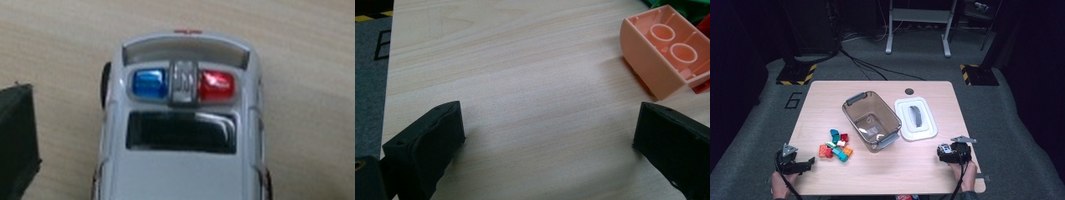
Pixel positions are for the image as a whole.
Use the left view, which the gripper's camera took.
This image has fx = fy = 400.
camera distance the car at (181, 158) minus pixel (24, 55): -3.6cm
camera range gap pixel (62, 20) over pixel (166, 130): 3.7cm
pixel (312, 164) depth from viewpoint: 11.3cm
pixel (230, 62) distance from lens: 10.8cm
